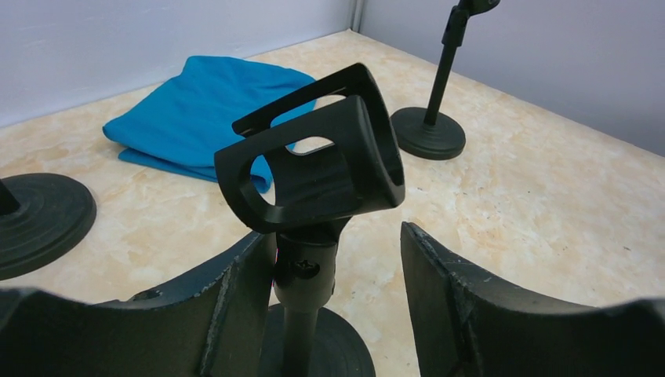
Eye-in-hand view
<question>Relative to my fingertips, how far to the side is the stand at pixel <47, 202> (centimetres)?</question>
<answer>left 25.7 cm</answer>
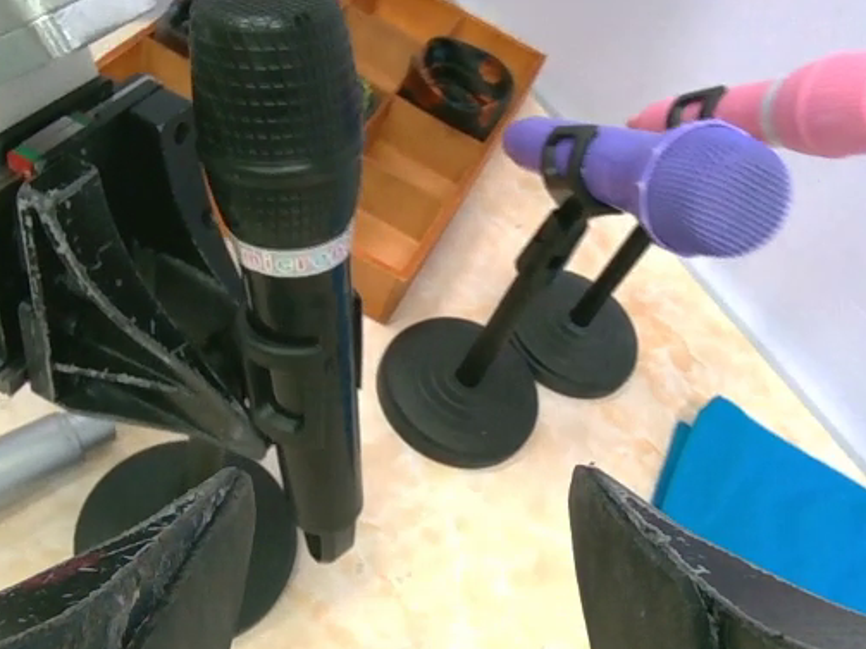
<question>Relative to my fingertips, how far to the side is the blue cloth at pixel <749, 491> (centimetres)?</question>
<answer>right 22.5 cm</answer>
